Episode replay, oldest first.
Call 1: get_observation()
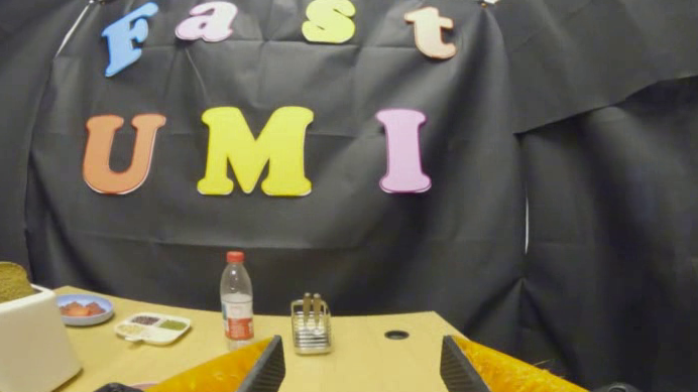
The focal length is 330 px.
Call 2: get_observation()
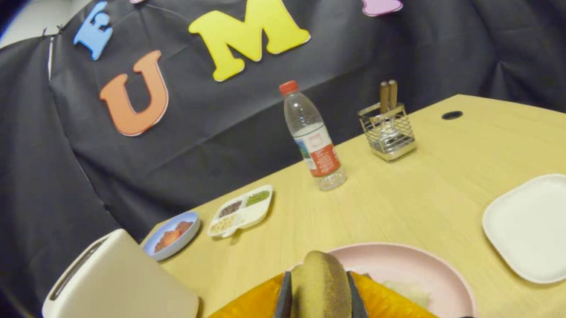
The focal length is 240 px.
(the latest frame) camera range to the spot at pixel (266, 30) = 0.709 m
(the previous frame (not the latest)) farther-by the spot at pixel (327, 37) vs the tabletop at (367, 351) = 0.461 m
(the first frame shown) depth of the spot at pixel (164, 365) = 0.438 m
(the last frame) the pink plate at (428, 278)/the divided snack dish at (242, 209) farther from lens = the divided snack dish
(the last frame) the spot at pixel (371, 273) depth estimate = 0.192 m
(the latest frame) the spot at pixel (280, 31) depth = 0.709 m
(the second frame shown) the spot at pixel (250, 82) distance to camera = 0.762 m
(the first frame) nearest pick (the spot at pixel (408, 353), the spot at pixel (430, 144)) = the spot at pixel (408, 353)
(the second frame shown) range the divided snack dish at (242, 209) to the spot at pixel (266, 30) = 0.659 m
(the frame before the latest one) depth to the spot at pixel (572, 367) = 0.640 m
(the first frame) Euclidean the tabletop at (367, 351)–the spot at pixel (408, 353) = 0.079 m
